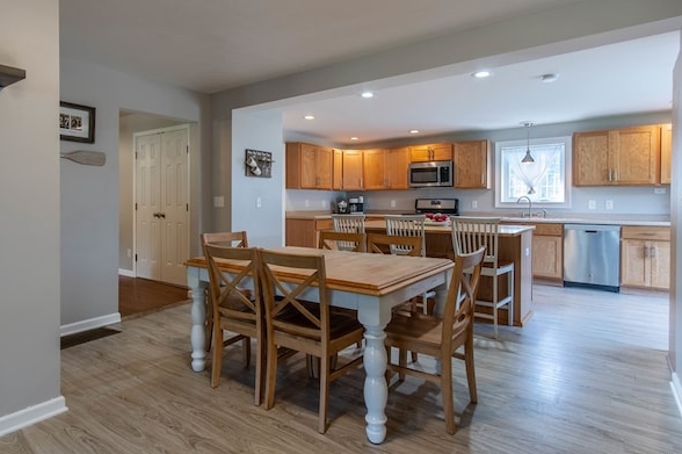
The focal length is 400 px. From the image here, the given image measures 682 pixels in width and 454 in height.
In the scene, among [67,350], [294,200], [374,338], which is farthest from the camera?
[294,200]

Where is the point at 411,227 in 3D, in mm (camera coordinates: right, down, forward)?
(639, 0, 3655)

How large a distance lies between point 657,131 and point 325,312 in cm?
537

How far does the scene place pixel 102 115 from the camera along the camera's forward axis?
3529mm

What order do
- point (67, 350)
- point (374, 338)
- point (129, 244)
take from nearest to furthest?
point (374, 338)
point (67, 350)
point (129, 244)

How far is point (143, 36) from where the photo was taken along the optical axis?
2894mm

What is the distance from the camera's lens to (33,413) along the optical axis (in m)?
1.97

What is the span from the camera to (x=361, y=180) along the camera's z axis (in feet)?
24.3

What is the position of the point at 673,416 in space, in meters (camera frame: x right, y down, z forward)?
(1.72, 0.98, 2.10)

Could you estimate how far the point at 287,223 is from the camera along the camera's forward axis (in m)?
6.54

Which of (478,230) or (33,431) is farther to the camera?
(478,230)

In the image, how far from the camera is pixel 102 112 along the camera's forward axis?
11.6 feet

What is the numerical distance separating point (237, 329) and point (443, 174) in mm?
4985

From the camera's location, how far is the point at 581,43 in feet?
8.43

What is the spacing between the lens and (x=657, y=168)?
5.10 meters

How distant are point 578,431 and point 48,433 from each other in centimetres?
255

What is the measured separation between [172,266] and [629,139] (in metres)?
6.12

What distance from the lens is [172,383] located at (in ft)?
7.95

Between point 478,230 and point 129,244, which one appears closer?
point 478,230

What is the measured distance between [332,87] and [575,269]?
4.01 m

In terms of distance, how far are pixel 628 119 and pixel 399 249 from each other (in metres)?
4.03

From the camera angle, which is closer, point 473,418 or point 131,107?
point 473,418

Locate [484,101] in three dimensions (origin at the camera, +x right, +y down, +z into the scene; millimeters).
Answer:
(1641, -1437, 4608)
